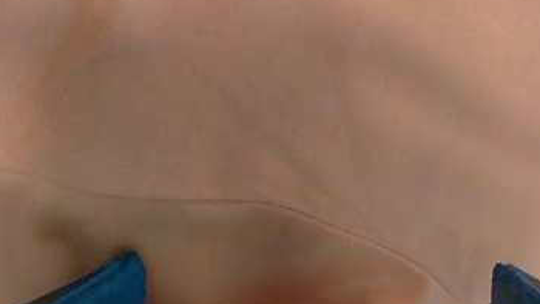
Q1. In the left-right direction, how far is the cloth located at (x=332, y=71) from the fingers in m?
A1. 0.004 metres to the right

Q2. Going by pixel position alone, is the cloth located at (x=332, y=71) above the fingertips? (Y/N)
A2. Y

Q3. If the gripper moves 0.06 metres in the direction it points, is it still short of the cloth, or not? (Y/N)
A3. N

